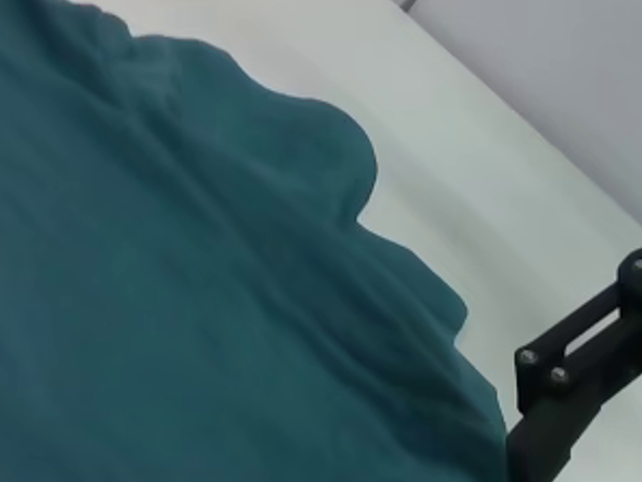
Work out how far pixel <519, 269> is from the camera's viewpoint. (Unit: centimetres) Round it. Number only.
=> 60
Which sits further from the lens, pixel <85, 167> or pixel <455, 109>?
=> pixel <455, 109>
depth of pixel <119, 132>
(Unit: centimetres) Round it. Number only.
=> 46
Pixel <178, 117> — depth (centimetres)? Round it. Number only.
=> 48
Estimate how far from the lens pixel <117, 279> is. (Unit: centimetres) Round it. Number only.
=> 40
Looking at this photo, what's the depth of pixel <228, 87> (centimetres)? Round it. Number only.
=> 52
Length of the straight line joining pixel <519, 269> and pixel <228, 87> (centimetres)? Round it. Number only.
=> 17
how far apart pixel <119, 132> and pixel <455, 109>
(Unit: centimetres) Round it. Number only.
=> 30
